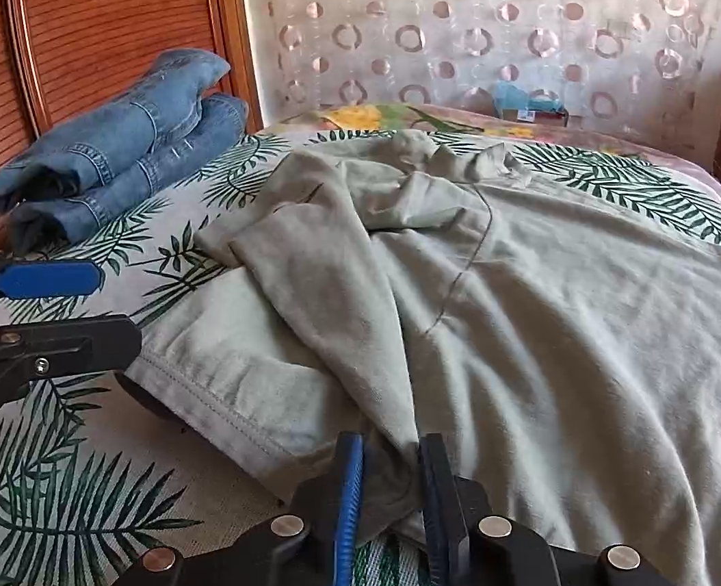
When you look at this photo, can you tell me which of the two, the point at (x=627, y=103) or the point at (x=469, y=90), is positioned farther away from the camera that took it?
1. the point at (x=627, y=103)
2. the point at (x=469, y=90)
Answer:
2
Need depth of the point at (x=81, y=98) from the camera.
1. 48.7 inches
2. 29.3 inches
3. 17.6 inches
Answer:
2
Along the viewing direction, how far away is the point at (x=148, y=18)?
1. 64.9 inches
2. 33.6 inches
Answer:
2
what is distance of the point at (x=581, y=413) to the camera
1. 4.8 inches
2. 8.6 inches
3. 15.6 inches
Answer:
1
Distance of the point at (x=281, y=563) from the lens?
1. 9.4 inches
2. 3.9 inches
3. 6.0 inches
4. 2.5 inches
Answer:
4
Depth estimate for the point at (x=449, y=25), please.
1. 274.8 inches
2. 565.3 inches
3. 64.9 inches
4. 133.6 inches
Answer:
3
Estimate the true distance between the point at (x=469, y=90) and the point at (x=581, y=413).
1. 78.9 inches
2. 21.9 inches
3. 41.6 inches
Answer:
1
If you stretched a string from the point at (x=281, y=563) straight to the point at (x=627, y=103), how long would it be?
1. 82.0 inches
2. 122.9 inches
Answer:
1
